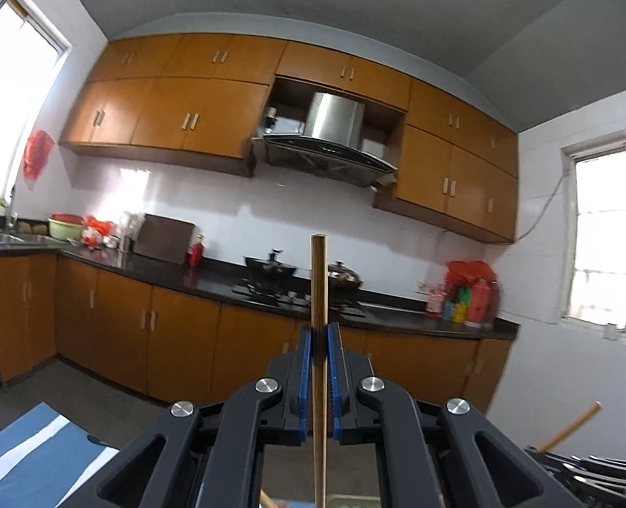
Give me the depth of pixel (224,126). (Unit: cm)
141.1
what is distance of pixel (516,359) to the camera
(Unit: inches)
55.2
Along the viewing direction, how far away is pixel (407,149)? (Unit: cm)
156.6
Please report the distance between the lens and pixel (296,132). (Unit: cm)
182.2
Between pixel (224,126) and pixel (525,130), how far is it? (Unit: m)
2.369
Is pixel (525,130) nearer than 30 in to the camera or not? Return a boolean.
false
